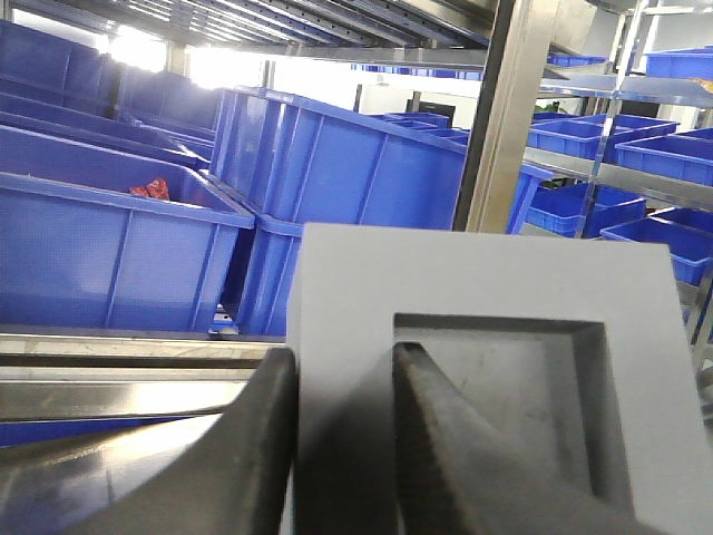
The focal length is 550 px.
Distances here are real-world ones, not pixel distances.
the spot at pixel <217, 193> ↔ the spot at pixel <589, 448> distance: 72.9 centimeters.
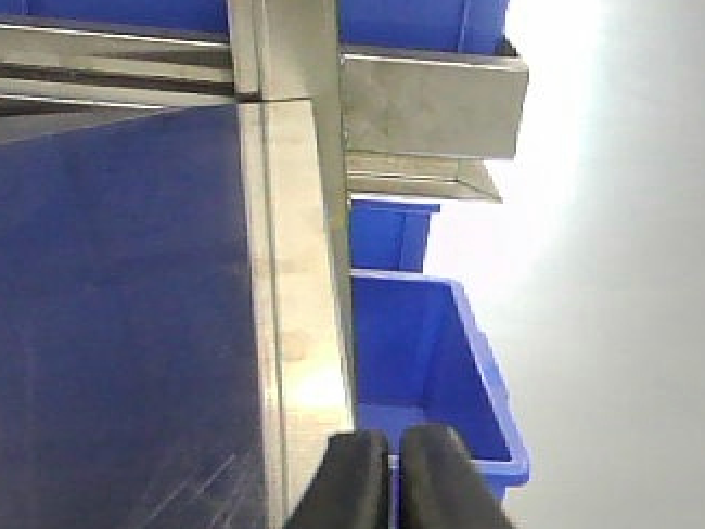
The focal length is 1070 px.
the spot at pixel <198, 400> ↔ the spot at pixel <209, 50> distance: 35.0 centimeters.
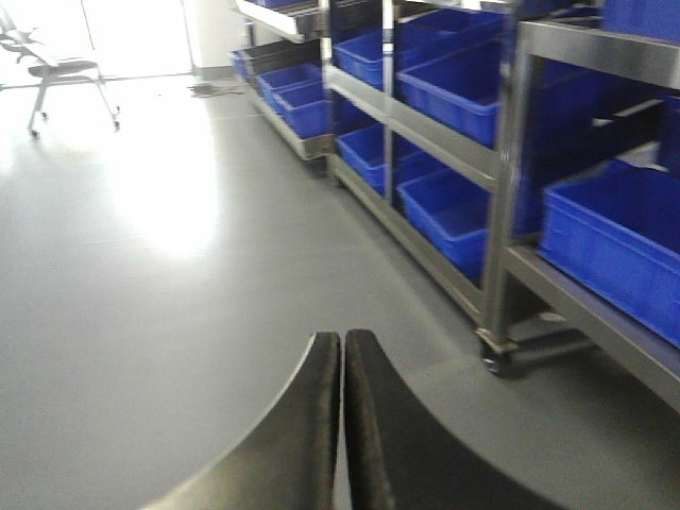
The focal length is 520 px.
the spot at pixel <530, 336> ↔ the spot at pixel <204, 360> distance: 92.5 centimeters.
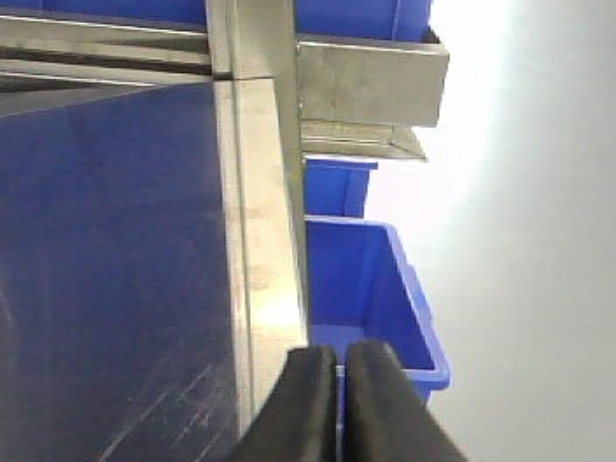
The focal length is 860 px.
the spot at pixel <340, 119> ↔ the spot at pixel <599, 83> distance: 218.6 centimeters.
